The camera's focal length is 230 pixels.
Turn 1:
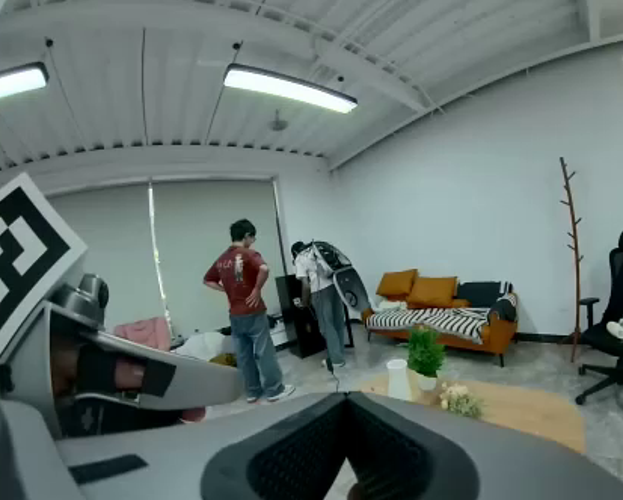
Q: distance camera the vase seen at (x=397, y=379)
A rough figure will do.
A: About 0.7 meters.
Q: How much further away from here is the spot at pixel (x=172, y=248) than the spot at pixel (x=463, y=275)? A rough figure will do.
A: About 0.6 meters.
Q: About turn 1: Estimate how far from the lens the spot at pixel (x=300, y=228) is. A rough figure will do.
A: About 3.5 meters.
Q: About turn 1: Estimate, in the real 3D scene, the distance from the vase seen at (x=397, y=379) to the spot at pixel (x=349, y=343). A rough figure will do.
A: About 2.0 meters.
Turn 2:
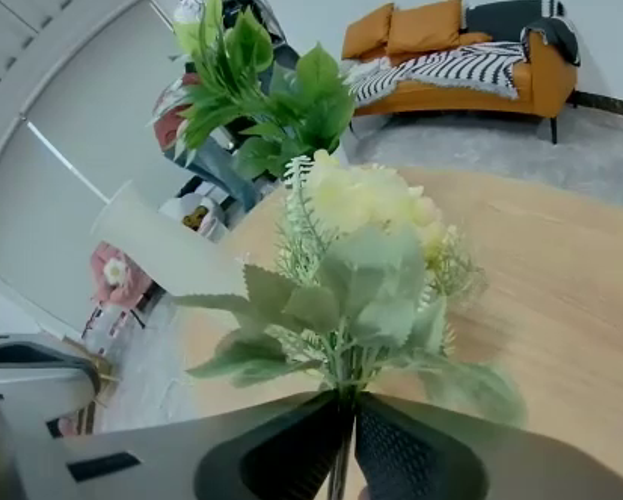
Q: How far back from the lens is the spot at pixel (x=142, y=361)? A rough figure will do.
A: About 1.8 meters.
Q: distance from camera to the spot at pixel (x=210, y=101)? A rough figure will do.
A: About 0.2 meters.
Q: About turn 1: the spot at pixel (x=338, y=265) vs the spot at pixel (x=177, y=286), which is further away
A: The spot at pixel (x=177, y=286).
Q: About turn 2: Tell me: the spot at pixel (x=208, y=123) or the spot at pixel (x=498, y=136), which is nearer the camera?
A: The spot at pixel (x=208, y=123).
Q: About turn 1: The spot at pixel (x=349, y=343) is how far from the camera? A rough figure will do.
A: About 2.6 meters.
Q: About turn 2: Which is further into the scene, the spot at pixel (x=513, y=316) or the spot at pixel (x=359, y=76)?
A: The spot at pixel (x=359, y=76).
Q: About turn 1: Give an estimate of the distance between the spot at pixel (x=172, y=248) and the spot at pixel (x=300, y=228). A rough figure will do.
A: About 1.8 meters.
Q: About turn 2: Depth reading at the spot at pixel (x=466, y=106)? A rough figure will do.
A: About 0.9 meters.
